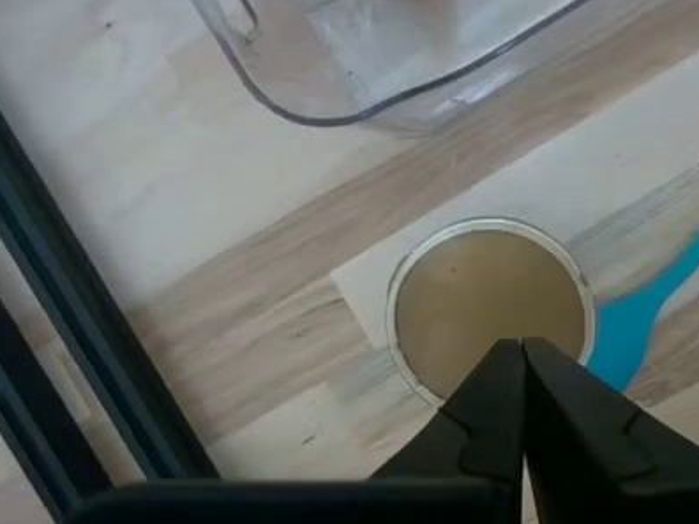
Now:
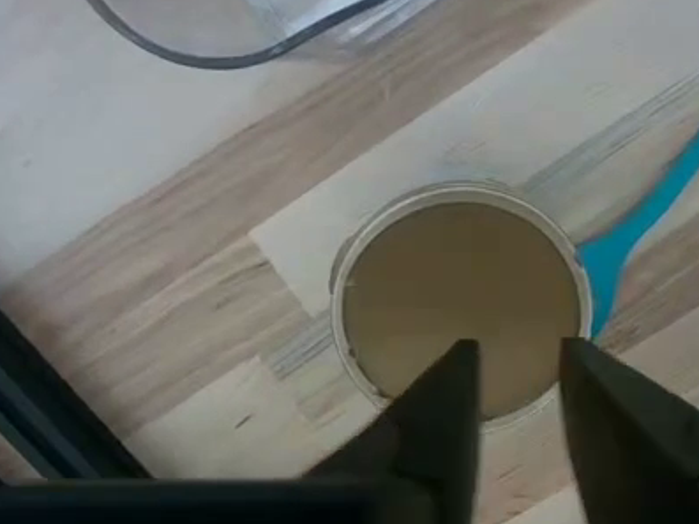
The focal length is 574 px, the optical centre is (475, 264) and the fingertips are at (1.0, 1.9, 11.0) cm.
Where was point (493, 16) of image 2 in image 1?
[545, 103]
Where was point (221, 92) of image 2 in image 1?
[318, 157]
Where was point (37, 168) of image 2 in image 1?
[172, 213]
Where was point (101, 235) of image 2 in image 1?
[212, 269]
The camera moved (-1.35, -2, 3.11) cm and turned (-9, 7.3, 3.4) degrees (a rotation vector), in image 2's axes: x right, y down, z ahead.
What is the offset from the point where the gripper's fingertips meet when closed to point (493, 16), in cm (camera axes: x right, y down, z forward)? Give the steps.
In image 1: (545, 103)
Lens distortion: small
With the camera's turn undone = (545, 103) rotated by (9, -7.3, -3.4) degrees = (460, 0)
Disparity in x = 460 - 493 = -33 px
Pixels from centre = 460 - 475 = -15 px
Depth = (focal length × move right - pixels from centre × move ahead) / disparity = (574 × (-1.35) - (-15) × 3.11) / (-33) = (-774.9 - (-46.65)) / (-33) = -728.25 / (-33) = 22.1 cm
Right of the camera = (x - centre x) × depth / focal length = (493 - 475) × 22.1 / 574 = 0.7 cm
Down from the camera = (y - centre y) × depth / focal length = (16 - 264) × 22.1 / 574 = -9.5 cm
Offset = (right, down, depth) - fingertips = (0.7, -9.5, 22.1) - (1.0, 1.9, 11.0) = (-0.3, -11.4, 11.1) cm
Between the fingers? no
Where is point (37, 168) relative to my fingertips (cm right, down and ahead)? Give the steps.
In image 1: (172, 213)
Lens distortion: small
With the camera's turn undone = (172, 213) rotated by (9, -7.3, -3.4) degrees = (56, 134)
Disparity in y = 134 - 168 = -34 px
Pixels from centre = 134 - 264 = -130 px
Depth = (focal length × move down - pixels from centre × move ahead) / disparity = (574 × (-2) - (-130) × 3.11) / (-34) = (-1148 - (-404.3)) / (-34) = -743.7 / (-34) = 21.9 cm
Right of the camera ≈ -16.9 cm
Down from the camera ≈ -3.7 cm
Offset = (right, down, depth) - fingertips = (-16.9, -3.7, 21.9) - (1.0, 1.9, 11.0) = (-17.9, -5.6, 10.9) cm
Between the fingers? no
